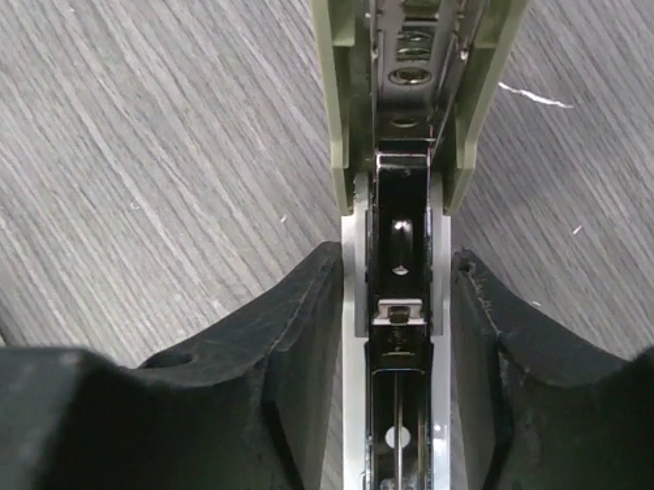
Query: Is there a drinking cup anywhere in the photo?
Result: No, there is no drinking cup in view.
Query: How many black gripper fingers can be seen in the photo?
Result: Two fingers
Query: Is the pale green lid seen at x=430, y=13 inside 3.8 cm of the manipulator's finger tips? Return a boolean.
Result: false
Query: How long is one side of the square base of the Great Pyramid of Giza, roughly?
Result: Each side of its base is roughly 230 metres long.
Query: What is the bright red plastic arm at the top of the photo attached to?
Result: The plastic arm at the top is not bright red but a pale, dull green, and it is attached to a metal mechanism.
